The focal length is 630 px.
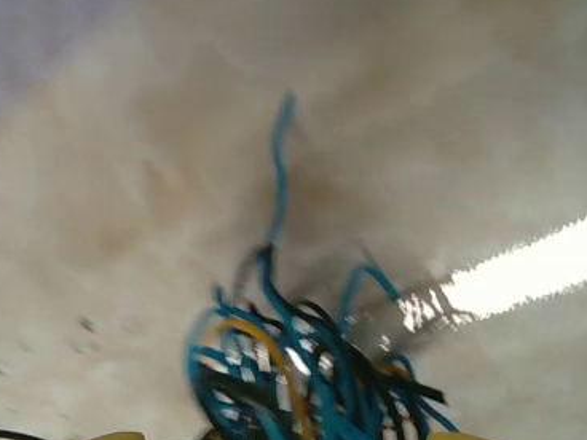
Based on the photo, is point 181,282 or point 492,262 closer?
point 492,262

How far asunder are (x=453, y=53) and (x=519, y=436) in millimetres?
107

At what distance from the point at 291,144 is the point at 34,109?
0.253 ft

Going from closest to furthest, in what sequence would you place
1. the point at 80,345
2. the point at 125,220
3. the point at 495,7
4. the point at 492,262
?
the point at 495,7 → the point at 492,262 → the point at 125,220 → the point at 80,345

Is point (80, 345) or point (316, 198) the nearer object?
point (316, 198)

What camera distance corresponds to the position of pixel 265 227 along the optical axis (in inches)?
6.85

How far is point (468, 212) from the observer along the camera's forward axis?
0.518ft

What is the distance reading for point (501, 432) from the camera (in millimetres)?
176

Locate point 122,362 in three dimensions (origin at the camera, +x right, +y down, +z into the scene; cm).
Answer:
(-5.6, 4.7, 20.4)

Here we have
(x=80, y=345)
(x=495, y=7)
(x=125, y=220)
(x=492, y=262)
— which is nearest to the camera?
(x=495, y=7)

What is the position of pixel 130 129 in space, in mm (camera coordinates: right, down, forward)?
(-46, -25, 174)

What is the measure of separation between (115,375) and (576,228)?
147mm

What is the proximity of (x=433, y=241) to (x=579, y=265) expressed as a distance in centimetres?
3.6

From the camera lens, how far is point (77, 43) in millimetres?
170

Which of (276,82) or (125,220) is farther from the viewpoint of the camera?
(125,220)

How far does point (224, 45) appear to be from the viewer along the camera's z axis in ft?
0.523

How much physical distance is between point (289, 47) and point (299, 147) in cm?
2.5

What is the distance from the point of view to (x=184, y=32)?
0.161m

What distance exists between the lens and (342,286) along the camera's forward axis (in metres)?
0.174

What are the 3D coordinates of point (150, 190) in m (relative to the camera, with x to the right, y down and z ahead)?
(-0.041, -0.008, 0.179)

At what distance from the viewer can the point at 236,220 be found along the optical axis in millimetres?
175

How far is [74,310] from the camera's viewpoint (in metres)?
0.202

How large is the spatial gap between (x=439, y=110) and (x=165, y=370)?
0.118 meters
